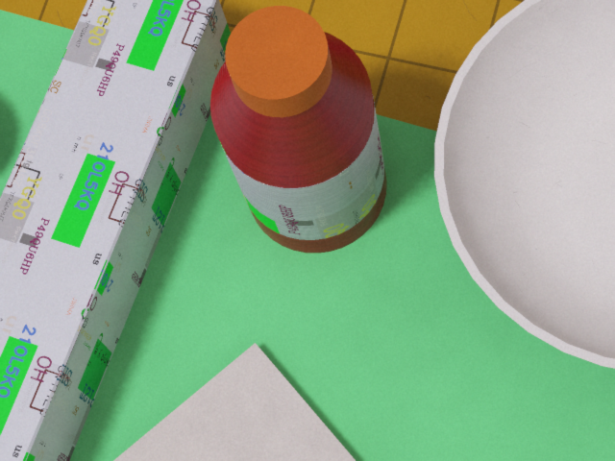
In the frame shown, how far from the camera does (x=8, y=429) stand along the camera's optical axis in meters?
0.460

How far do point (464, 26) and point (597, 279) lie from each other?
0.361 ft

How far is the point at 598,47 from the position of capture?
50.9 cm

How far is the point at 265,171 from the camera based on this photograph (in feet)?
1.448

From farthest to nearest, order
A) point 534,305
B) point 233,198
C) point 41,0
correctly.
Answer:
point 41,0
point 233,198
point 534,305

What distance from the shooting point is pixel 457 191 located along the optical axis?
1.585 feet

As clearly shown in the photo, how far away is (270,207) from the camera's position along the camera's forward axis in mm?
475

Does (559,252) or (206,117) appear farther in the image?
(206,117)

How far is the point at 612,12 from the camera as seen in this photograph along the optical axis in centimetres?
50.3

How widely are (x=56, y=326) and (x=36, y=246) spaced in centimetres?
2.9

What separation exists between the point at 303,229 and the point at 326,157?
2.15 inches

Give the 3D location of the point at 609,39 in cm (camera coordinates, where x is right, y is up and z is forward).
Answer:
(10.6, 6.7, 50.8)

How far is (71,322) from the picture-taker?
0.469 m

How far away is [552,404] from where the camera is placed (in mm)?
486

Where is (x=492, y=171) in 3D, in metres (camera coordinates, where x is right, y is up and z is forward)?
(0.064, 0.020, 0.500)

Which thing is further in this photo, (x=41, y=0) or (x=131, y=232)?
(x=41, y=0)

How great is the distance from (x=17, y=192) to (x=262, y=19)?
11.8 cm

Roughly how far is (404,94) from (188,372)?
12.9 centimetres

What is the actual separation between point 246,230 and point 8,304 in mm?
92

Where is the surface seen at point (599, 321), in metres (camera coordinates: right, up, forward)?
(0.097, -0.030, 0.480)

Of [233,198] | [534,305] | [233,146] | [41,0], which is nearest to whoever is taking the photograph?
[233,146]

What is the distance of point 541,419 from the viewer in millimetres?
484

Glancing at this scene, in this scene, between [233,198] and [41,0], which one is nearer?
[233,198]
